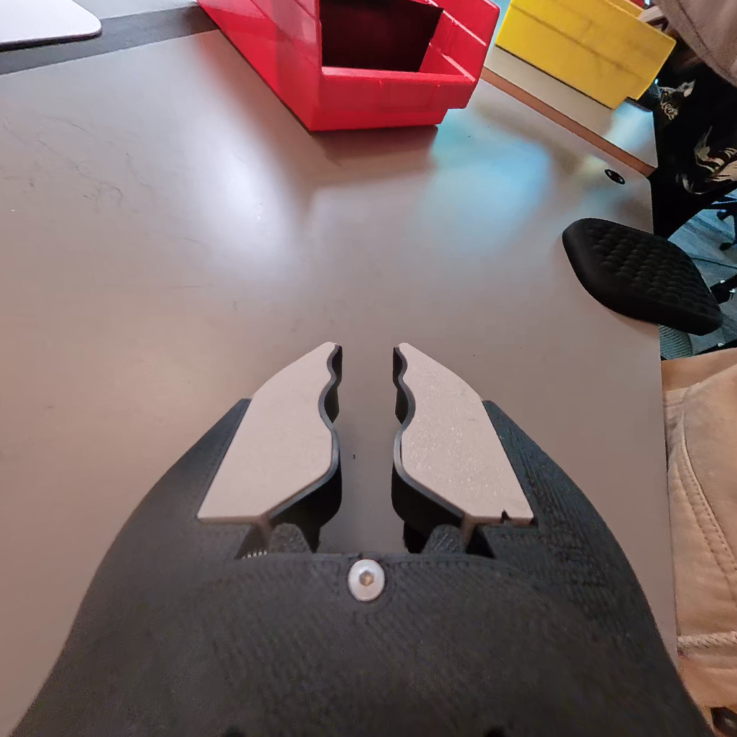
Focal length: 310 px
Question: distance the spot at pixel column 637, row 206 and the spot at pixel column 645, row 521
Measure in cm. Number only.
Answer: 45.0

Question: Does the camera see the brown table at pixel column 159, row 239 at a greater distance than the spot at pixel column 488, row 211? True or false?
Answer: false

Question: Depth of the spot at pixel column 365, row 374 from the viewer (cm)? Number only.
Answer: 19.3

Question: I need to know which is nearer the camera, the spot at pixel column 637, row 206 or the spot at pixel column 357, row 373.
Answer: spot at pixel column 357, row 373

Question: Which object has the greater depth, the spot at pixel column 708, row 448 or the spot at pixel column 394, row 98?
Answer: spot at pixel column 394, row 98

